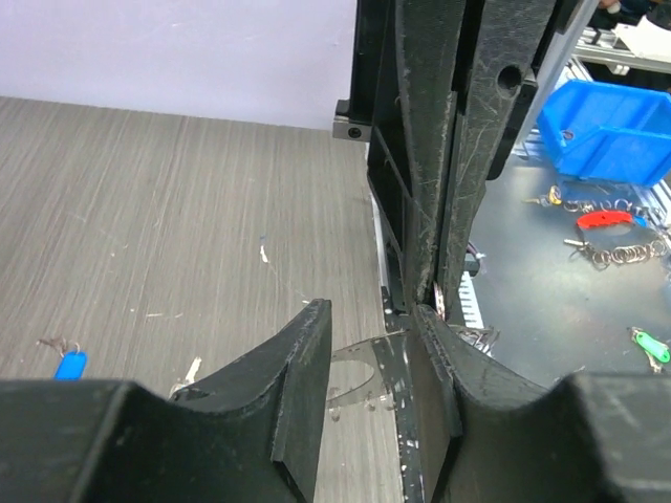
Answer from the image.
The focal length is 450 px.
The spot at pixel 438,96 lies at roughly 0.141 metres from the camera.
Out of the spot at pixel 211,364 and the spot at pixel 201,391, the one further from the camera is the spot at pixel 211,364.
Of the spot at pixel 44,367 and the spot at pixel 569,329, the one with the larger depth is the spot at pixel 569,329.
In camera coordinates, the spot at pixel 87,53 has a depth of 0.715 metres.
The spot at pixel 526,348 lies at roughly 0.551 metres from the camera.
